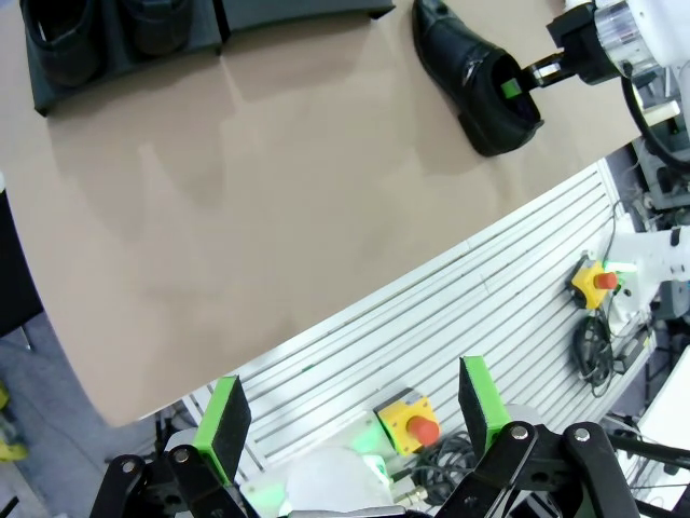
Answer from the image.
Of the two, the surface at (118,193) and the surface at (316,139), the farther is the surface at (316,139).
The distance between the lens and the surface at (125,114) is 37 cm.
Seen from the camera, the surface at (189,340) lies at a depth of 39 cm.
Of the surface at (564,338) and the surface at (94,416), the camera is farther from the surface at (94,416).
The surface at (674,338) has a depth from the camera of 202 cm.
